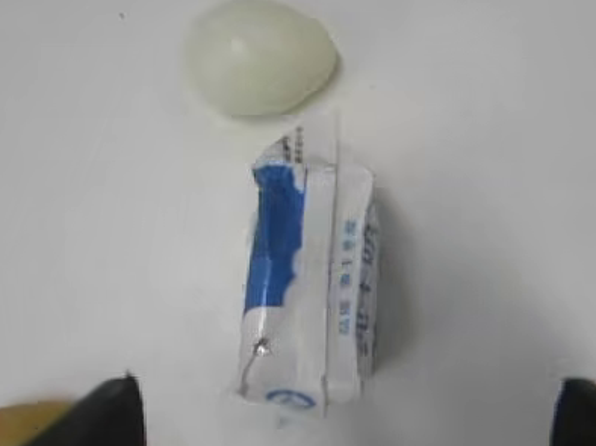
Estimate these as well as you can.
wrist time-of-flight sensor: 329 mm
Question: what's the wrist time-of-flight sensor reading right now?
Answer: the wrist time-of-flight sensor reads 329 mm.

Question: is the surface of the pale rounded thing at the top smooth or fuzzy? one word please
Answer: smooth

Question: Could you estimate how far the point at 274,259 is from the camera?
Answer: 20.1 cm

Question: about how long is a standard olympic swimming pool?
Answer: an olympic swimming pool is 50 metres long.

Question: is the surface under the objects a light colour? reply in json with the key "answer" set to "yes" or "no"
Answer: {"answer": "yes"}

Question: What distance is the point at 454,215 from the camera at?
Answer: 31.0 cm

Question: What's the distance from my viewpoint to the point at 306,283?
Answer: 20.3 cm

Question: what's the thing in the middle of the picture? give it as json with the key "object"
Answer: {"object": "small wrapped packet"}

